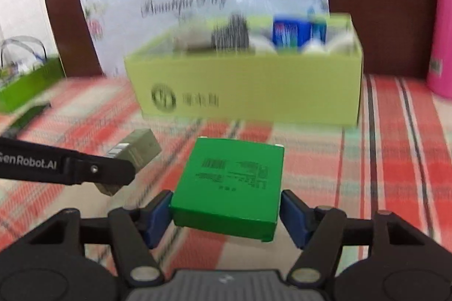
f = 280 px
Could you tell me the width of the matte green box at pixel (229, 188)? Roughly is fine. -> 5 centimeters
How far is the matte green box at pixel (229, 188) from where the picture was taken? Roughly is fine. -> 14 centimeters
